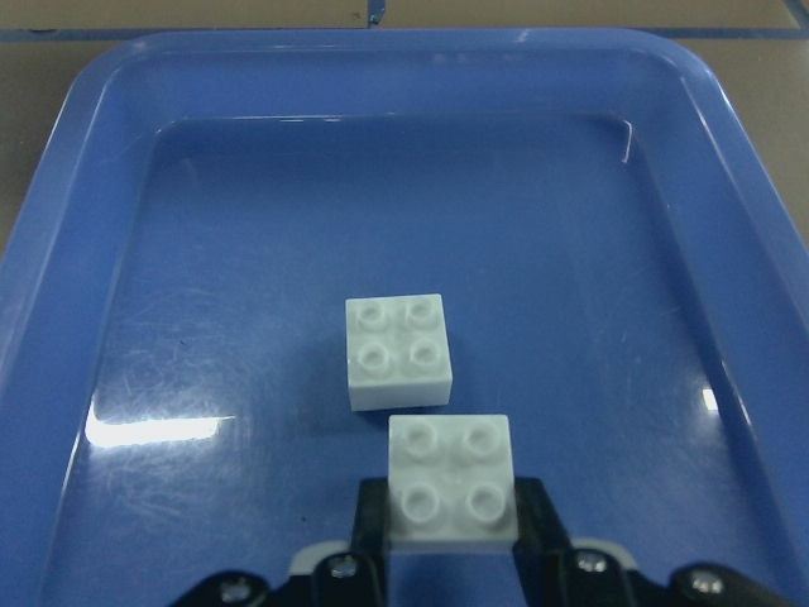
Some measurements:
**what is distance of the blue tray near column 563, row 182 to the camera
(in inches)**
about 9.9 in

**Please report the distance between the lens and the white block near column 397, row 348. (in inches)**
about 7.3 in

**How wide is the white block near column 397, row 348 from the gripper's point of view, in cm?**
about 3.1 cm

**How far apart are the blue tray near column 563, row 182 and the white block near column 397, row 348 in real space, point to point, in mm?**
about 118 mm

